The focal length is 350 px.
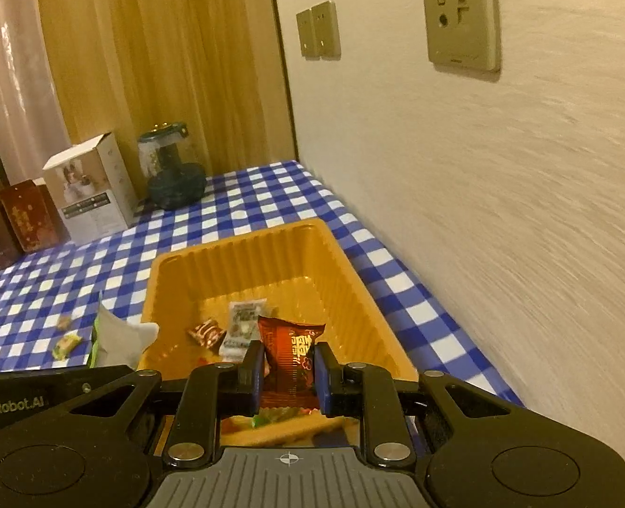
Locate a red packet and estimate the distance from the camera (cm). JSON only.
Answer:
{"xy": [290, 350], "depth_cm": 13.7}

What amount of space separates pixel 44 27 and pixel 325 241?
73.8cm

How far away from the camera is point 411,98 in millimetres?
321

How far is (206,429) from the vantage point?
6.1cm

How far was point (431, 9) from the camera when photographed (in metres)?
0.23

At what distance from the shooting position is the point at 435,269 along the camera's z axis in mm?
369

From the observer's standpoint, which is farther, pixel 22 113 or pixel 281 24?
pixel 22 113

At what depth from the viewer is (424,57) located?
0.28 m

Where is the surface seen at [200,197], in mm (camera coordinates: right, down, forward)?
(-225, -117, 686)

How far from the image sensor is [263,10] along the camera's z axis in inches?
24.22

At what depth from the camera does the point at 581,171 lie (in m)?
0.16

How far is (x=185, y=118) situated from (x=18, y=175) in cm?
127.1

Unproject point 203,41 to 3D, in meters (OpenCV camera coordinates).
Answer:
(-0.218, -0.447, 0.614)

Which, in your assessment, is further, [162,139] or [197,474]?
[162,139]

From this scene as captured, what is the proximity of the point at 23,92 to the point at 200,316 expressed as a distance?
61.66 inches

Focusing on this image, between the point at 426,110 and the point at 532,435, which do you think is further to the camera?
the point at 426,110

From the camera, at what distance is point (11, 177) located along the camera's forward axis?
121.7cm

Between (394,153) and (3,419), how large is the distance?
0.41 metres
